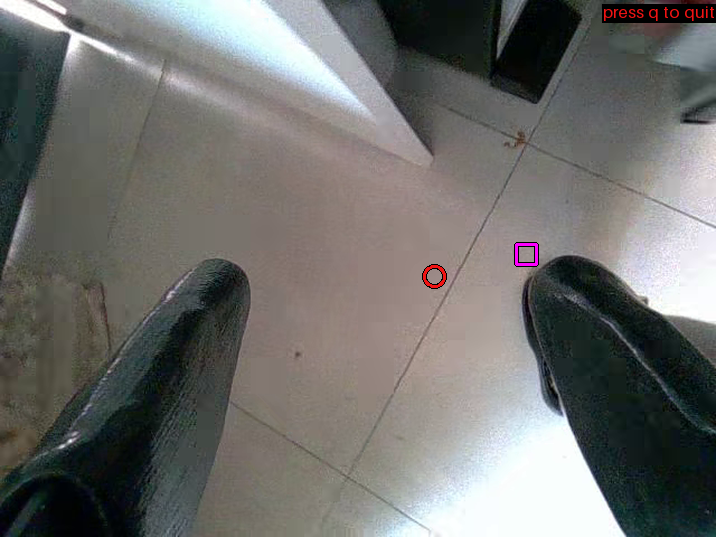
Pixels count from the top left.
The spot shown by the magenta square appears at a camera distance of 0.641 m.
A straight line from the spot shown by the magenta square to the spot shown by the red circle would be 0.132 m long.
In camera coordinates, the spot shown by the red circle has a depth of 0.677 m.
